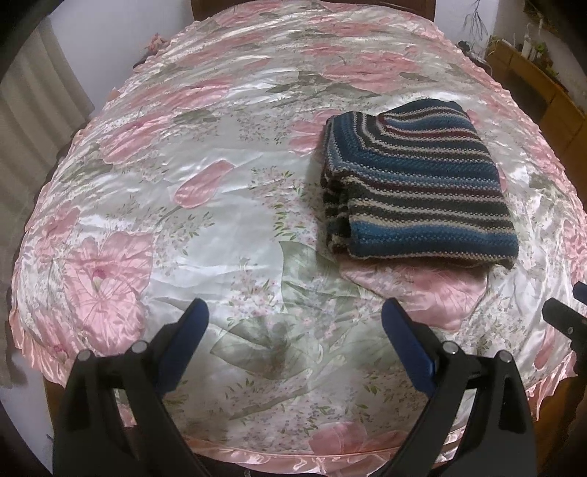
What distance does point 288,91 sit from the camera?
43.5 centimetres

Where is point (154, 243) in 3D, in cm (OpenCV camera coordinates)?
(-18.5, 0.2, 25.7)

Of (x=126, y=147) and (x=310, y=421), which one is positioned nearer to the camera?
(x=310, y=421)

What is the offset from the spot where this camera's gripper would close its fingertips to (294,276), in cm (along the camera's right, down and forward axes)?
(-0.1, 0.1, 10.4)

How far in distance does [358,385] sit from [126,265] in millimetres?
315

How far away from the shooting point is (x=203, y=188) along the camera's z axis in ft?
0.976

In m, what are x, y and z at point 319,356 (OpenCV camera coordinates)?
(0.023, 0.112, 0.199)

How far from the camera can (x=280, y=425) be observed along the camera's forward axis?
17.1 cm

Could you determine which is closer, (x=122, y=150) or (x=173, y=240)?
(x=173, y=240)

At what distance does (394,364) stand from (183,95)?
2.302 ft

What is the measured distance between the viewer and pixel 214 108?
41.0 centimetres

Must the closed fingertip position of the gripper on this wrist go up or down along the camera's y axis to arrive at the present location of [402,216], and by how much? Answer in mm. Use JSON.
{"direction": "up", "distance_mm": 61}

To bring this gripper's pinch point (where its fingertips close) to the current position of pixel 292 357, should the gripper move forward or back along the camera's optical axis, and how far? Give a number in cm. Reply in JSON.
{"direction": "forward", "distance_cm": 6.8}

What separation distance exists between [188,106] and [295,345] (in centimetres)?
54.0

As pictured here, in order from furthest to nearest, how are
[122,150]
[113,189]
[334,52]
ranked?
[334,52] → [122,150] → [113,189]

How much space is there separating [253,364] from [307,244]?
142 mm

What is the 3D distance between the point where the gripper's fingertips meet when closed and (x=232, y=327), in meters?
0.113

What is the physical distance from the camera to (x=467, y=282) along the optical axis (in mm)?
212

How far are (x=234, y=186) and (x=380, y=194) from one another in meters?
0.190

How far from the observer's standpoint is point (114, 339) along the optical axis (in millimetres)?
198

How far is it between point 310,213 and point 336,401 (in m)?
0.216

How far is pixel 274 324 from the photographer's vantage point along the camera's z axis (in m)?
0.211

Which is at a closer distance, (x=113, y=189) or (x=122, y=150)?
(x=113, y=189)

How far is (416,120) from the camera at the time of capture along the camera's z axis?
27.2cm

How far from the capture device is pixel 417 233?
0.658 ft

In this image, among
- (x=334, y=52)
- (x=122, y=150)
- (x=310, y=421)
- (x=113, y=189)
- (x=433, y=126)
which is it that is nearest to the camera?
(x=310, y=421)

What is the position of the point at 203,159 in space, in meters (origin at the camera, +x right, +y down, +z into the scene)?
(-0.148, -0.133, 0.328)
